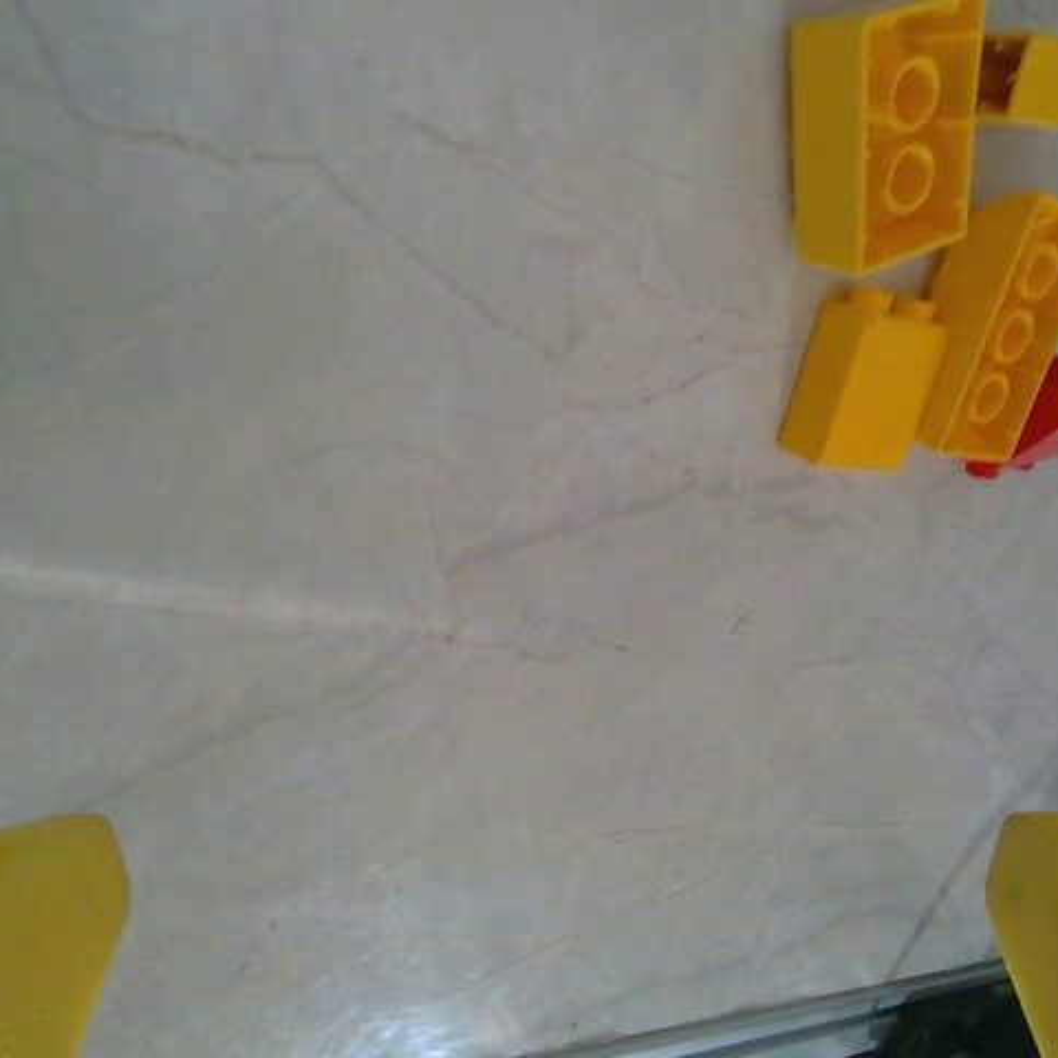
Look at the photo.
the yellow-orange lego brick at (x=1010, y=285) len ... 6 cm
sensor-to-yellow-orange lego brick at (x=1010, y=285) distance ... 21 cm
